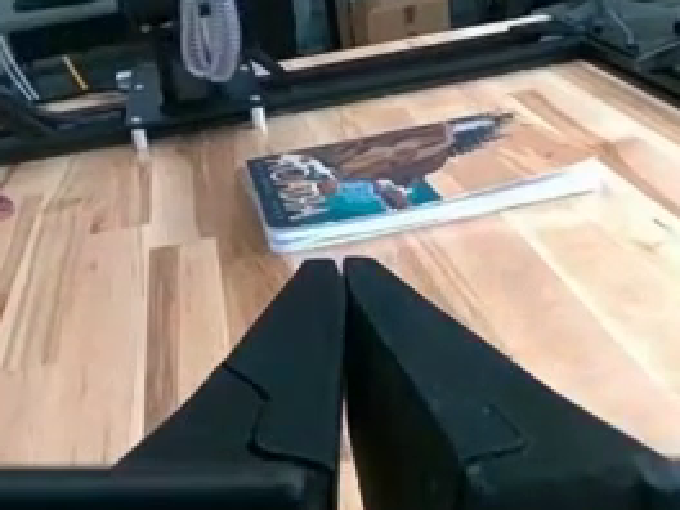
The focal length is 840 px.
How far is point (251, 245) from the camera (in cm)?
52.6
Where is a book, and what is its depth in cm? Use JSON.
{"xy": [477, 163], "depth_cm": 57.7}
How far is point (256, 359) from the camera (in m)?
0.075
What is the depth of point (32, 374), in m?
0.432
